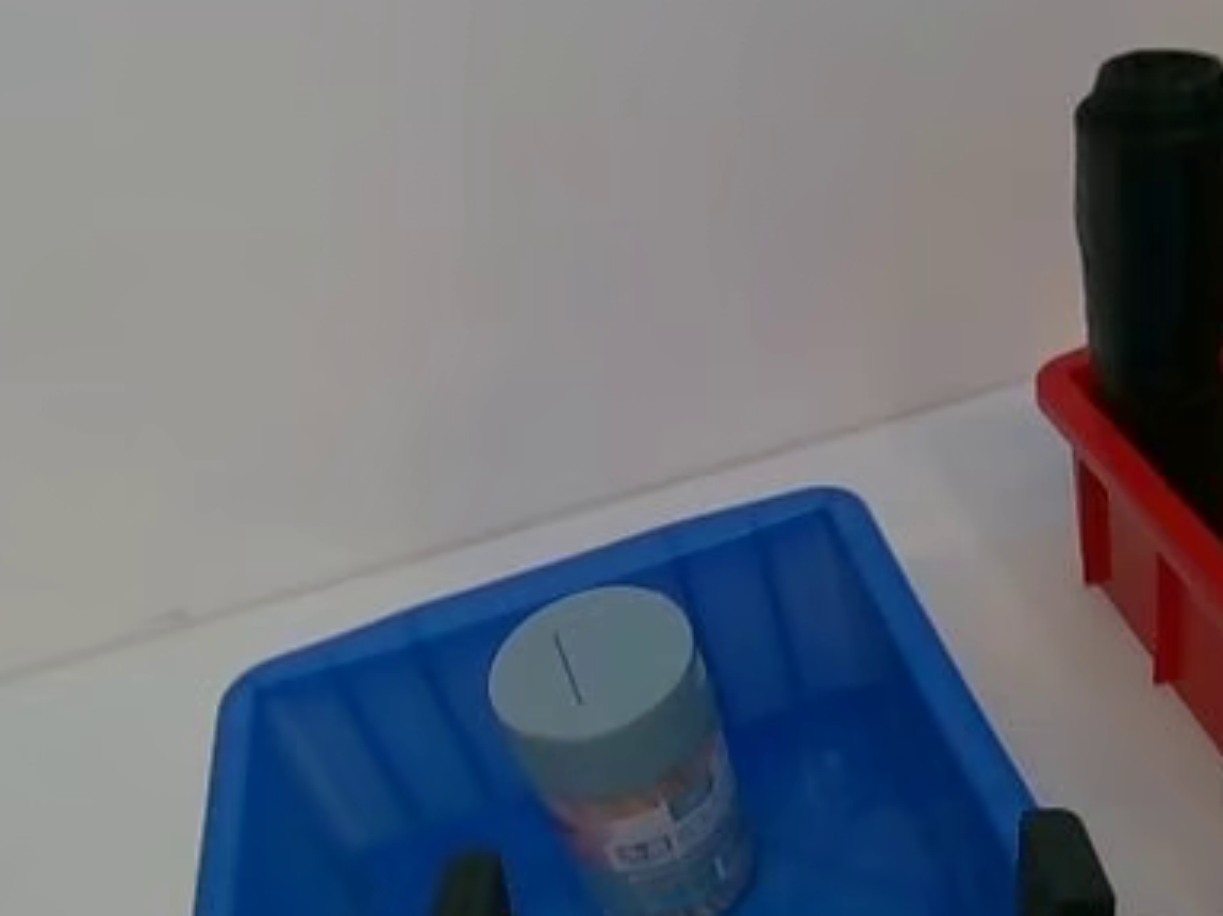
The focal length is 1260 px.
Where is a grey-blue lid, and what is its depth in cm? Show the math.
Pixel: (601, 697)
Edge pixels: (505, 723), (696, 663)
Size in pixels = √((696 − 505)² + (723 − 663)²) = 200 px
Actual size ≈ 4.5 cm
Depth = focal length × actual size ÷ size in pixels = 1260 × 4.5 ÷ 200 = 28.4 cm
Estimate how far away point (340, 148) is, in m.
0.397
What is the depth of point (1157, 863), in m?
0.316
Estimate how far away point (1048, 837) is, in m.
0.171
